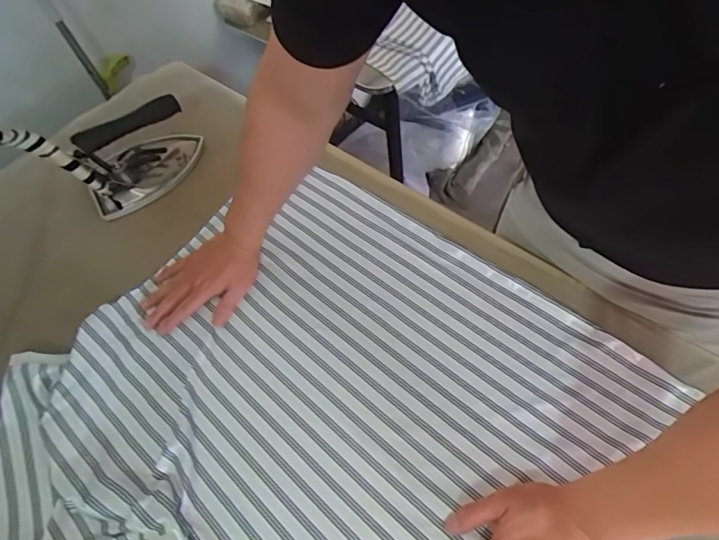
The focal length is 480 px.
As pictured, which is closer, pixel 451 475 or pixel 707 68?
pixel 707 68

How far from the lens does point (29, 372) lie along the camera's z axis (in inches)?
23.97

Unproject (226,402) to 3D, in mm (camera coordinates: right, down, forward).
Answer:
(-165, 165, 594)

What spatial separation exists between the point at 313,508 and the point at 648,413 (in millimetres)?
380

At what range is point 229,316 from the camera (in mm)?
645

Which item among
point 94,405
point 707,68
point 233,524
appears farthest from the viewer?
point 94,405

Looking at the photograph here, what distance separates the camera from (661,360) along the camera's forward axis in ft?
1.825

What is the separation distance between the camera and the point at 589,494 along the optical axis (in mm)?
410

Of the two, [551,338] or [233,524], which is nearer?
[233,524]

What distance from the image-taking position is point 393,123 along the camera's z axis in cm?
127.8

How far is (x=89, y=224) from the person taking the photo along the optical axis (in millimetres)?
746

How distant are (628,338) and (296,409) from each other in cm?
41.5

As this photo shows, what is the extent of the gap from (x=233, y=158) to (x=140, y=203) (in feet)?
0.674

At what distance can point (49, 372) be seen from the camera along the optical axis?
607 millimetres

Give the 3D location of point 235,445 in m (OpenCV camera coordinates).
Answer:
(-0.147, 0.208, 0.565)

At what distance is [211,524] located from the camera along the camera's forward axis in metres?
0.511

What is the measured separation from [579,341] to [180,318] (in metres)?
0.510

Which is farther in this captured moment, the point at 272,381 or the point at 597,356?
the point at 272,381

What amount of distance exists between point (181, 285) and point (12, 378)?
23.4 cm

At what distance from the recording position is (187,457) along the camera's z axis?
538 mm

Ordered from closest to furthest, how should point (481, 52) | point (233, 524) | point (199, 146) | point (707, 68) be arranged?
point (707, 68), point (481, 52), point (233, 524), point (199, 146)

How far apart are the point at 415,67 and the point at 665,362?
77.0 centimetres

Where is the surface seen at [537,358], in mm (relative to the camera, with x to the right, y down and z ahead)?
(217, 108, 580)
